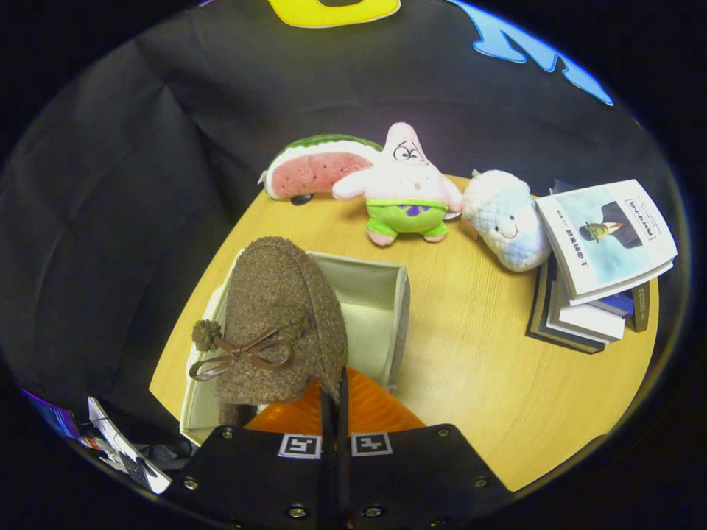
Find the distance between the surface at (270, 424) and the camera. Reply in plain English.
The surface at (270, 424) sits about 0.075 m away.

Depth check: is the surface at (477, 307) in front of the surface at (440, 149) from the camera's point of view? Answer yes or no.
yes

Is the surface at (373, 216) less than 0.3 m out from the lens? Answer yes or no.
no

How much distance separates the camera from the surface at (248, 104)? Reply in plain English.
Depth: 0.503 m.

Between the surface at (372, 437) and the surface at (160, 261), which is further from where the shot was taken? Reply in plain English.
The surface at (160, 261) is deeper.

